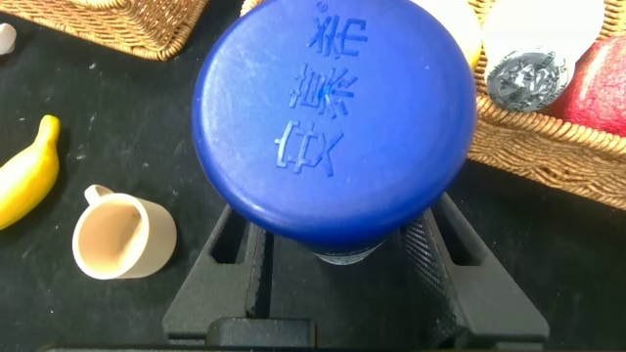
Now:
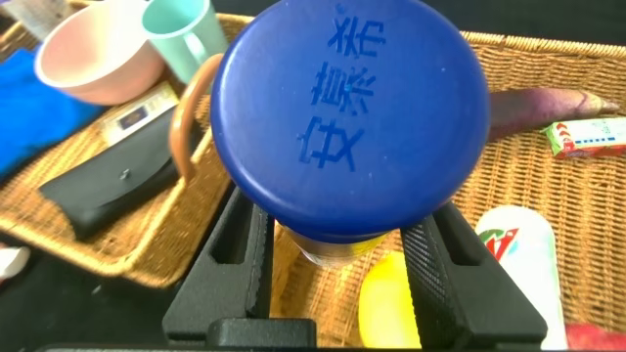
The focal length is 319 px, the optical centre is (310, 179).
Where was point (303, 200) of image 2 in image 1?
moved
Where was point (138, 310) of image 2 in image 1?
[136, 80]
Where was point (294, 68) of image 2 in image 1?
moved
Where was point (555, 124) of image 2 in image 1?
out of view
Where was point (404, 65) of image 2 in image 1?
moved
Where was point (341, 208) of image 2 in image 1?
moved
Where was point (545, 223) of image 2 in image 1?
out of view
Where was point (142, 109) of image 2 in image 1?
out of view
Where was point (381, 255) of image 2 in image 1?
hidden
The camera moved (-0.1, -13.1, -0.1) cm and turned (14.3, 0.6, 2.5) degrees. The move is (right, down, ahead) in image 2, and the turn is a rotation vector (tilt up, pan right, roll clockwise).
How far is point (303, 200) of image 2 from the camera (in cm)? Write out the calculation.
Match in image 1: it moved, so can't triangulate
Estimated depth ≈ 5.8 cm
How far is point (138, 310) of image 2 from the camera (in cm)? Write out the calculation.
Match in image 1: (136, 80)
Lens distortion: small
Corrected for the turn = (136, 80) rotated by (-14.3, -0.6, -2.5) degrees = (137, 170)
Parallax in y = 170 - 310 = -140 px
Pixels from centre = 170 - 179 = -9 px
Depth = (focal length * move down - pixels from centre * move ahead) / parallax = (319 * (-13.1) - (-9) * (-0.1)) / (-140) = (-4178.9 - 0.9) / (-140) = -4179.8 / (-140) = 29.9 cm
